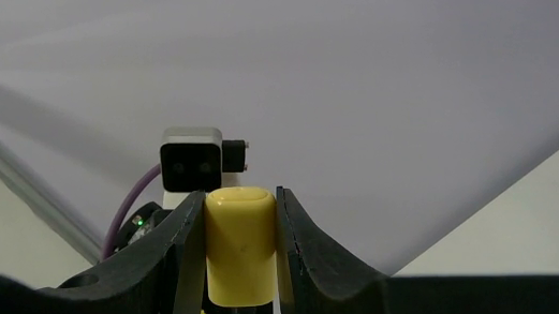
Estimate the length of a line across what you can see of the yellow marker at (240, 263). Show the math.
Real size ≈ 3.8 cm
Edge pixels: (240, 187), (240, 305)
Size in the image = 305 - 187 = 118 px
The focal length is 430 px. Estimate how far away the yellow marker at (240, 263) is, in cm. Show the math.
Depth = focal length * real size / size in the image = 430 * 3.8 / 118 = 13.8 cm
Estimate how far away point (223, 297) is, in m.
0.134
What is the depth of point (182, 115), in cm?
75.1
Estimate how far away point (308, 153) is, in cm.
73.0
